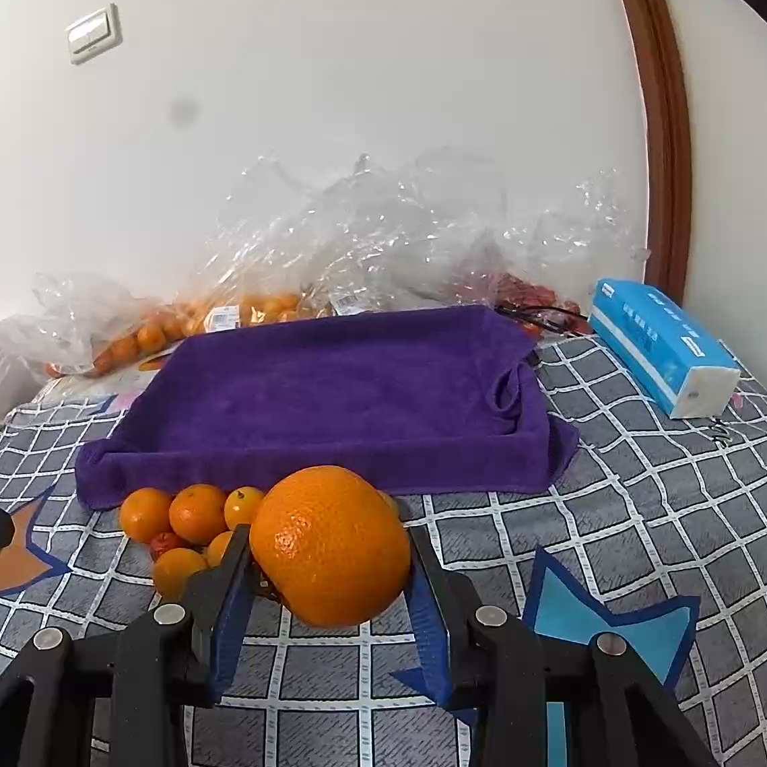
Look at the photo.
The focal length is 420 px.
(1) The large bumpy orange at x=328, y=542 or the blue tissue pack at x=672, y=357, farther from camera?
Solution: The blue tissue pack
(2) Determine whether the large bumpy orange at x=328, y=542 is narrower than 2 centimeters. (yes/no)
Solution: No
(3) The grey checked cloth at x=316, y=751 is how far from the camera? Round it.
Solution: 14 centimeters
